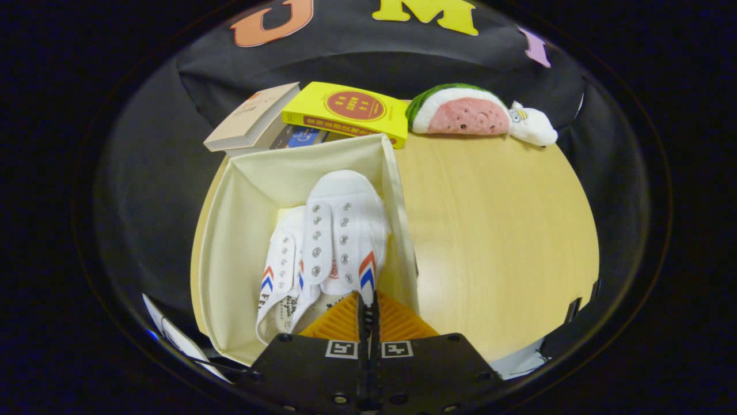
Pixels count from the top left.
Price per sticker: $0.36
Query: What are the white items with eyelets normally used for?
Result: They are worn on the feet for walking.
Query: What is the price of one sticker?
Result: $0.36
Query: Depth estimate for point (401, 128), please.
Result: About 34.6 cm
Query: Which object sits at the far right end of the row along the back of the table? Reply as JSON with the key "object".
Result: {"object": "small white plush toy"}
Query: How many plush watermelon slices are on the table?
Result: Just one
Query: How much more distant than the open storage box located at (236, 230) is point (272, 244)?
Result: About 5.8 cm
